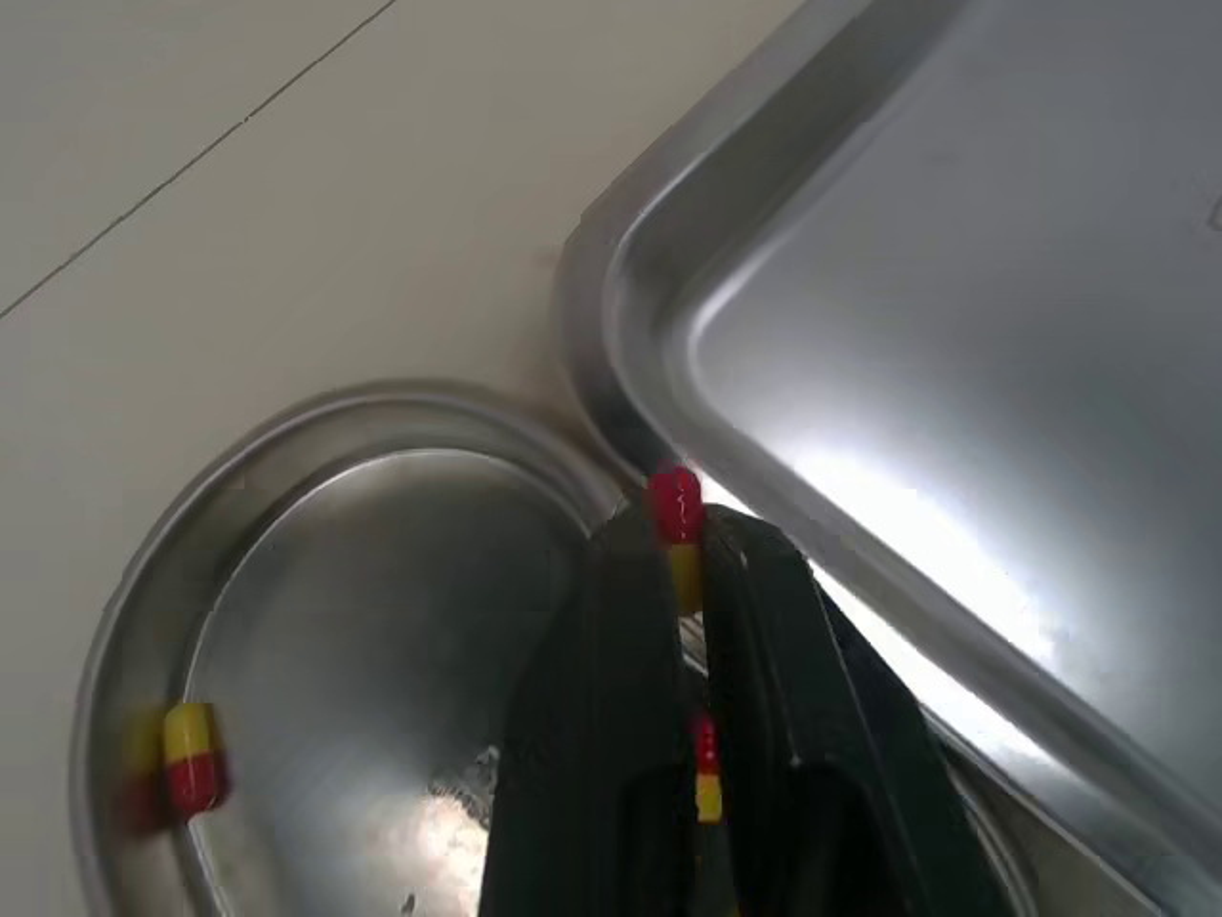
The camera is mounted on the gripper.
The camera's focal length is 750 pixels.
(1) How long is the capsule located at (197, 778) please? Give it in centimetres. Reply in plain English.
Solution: The true length of the capsule located at (197, 778), not its pixel size, is 2.1cm.
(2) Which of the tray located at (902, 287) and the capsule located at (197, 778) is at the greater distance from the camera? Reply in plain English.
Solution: Seen from the camera, of the tray located at (902, 287) and the capsule located at (197, 778) the further one is the tray.
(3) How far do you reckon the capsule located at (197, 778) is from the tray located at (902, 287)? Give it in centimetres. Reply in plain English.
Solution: The segment joining the capsule located at (197, 778) and the tray located at (902, 287) has a length of 18.6cm.
